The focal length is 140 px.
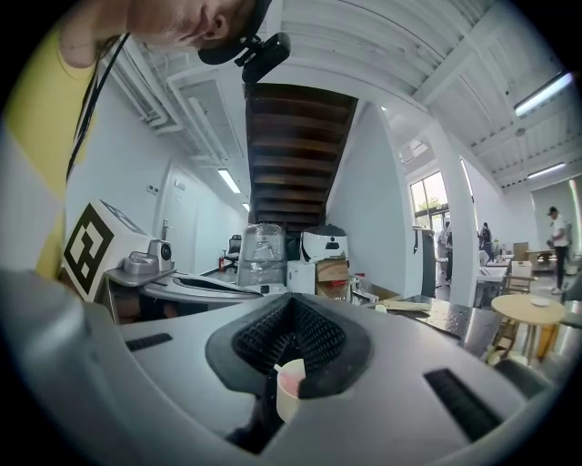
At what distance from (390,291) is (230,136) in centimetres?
295.4

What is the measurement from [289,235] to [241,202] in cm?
255.8

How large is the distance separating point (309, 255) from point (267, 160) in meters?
1.45

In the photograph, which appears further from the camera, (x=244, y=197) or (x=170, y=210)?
(x=244, y=197)

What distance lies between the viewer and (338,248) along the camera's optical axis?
1553mm

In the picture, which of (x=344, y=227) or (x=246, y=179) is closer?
(x=344, y=227)

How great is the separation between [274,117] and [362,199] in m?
1.48

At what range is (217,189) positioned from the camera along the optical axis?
11.338 ft

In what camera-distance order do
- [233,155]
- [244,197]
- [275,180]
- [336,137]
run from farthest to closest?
[244,197] > [233,155] > [275,180] > [336,137]

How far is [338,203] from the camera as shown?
214.8 centimetres

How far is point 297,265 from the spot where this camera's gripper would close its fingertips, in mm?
1148

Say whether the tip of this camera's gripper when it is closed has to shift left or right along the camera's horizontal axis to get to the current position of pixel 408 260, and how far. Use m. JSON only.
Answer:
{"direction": "right", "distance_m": 0.904}

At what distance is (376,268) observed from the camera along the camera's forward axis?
1.19m

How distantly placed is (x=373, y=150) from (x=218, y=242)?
13.562 ft

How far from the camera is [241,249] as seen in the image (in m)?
1.60

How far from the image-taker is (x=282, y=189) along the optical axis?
2351 mm

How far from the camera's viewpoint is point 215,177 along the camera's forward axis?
10.519ft

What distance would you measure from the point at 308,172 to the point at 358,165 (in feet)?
2.64

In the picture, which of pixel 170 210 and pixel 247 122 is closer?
pixel 247 122

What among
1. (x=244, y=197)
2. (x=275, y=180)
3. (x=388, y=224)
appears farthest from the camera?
(x=244, y=197)

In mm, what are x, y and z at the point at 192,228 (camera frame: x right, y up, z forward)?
(-2117, -19, 2460)

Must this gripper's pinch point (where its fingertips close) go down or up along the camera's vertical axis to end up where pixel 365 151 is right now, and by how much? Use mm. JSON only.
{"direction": "up", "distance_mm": 962}

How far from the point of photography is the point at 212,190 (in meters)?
3.15

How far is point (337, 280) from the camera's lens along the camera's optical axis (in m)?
1.22

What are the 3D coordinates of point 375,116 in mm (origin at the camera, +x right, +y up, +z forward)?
(896, 1238, 1122)

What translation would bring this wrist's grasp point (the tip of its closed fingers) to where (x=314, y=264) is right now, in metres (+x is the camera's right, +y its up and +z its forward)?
(0.195, -0.285, 1.129)

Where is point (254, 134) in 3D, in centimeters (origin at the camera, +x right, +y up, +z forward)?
(-53.9, 126.8, 159.7)
